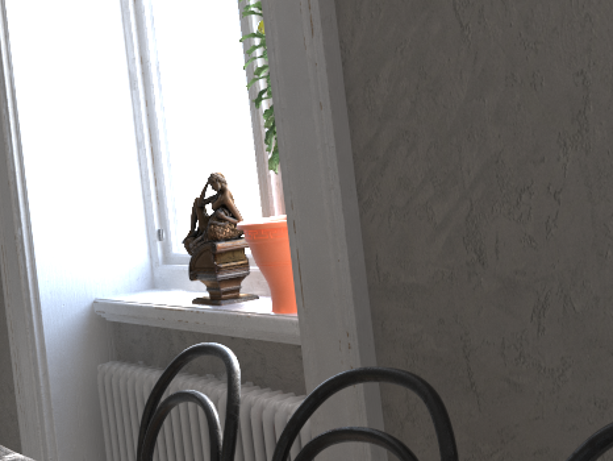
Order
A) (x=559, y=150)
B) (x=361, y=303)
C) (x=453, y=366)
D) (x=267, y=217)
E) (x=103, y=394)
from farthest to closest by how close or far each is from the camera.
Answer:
(x=103, y=394), (x=267, y=217), (x=361, y=303), (x=453, y=366), (x=559, y=150)

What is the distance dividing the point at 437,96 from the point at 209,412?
70 centimetres

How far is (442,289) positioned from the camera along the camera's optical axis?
1858mm

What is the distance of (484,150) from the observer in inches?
68.4

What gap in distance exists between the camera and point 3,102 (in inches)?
130

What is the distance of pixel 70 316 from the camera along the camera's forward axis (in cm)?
336

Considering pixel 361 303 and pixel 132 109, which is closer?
pixel 361 303

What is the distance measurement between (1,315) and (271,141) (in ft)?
4.52

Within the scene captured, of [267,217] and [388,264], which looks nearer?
[388,264]

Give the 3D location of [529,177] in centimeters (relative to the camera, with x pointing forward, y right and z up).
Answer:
(167, 31, 8)

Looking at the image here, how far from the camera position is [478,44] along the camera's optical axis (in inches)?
67.7

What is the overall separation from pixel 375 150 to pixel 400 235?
15cm

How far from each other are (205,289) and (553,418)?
1.40 meters

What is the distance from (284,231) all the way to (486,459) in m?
0.84

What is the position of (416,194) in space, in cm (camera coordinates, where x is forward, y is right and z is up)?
(188, 17, 6)

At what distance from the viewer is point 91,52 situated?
3405mm

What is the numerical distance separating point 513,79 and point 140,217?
6.53 feet

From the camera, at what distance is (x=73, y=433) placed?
336 centimetres

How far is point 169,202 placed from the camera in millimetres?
3454

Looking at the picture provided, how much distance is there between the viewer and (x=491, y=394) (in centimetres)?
180

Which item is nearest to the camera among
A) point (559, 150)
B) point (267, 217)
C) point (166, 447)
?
point (559, 150)

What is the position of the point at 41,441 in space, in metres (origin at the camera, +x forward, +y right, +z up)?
(3.36, -0.77, -0.61)
